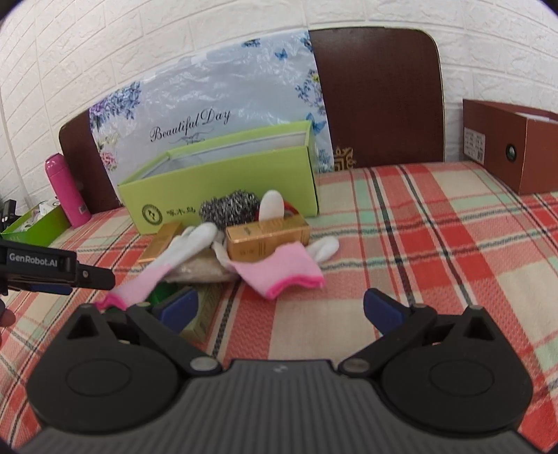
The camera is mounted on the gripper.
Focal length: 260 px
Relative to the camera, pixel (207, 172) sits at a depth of 28.8 centimeters.
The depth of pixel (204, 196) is 30.8 centimeters.
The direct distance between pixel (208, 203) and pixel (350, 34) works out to 33.1 centimeters.
